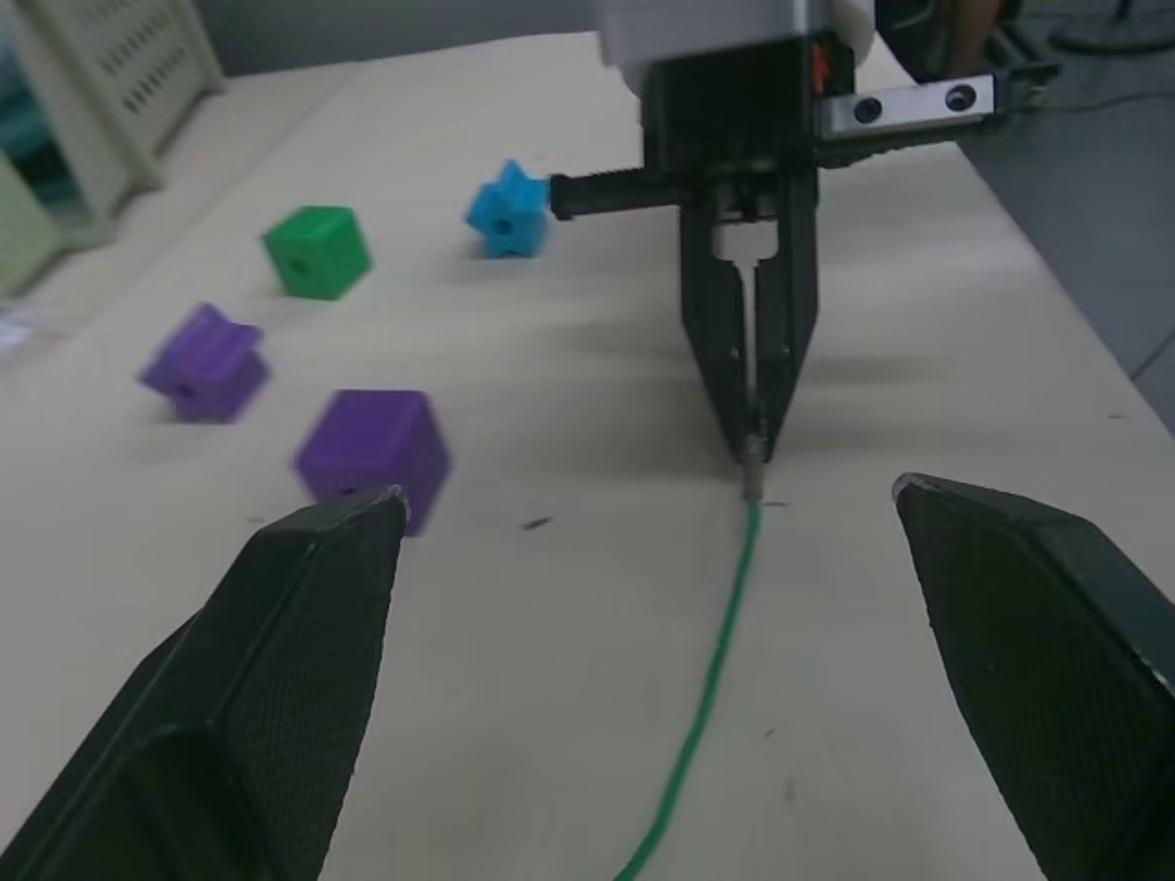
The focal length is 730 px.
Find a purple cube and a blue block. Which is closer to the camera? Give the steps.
Purple cube: pixel (377, 439), depth ~ 18.7 cm
Blue block: pixel (507, 211), depth ~ 29.2 cm
Compare the depths: 18.7 < 29.2
Closer: purple cube
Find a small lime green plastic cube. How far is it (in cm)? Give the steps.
Pixel: (320, 256)
Edge pixels: (300, 209), (340, 296)
Size in the image = sqrt((340 - 300)**2 + (296 - 209)**2) = 96 px
Real size ~ 4.1 cm
Distance = focal length * real size / size in the image = 730 * 4.1 / 96 = 31.2 cm
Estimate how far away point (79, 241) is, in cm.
37.1
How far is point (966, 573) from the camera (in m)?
0.083
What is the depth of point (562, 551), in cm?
18.4
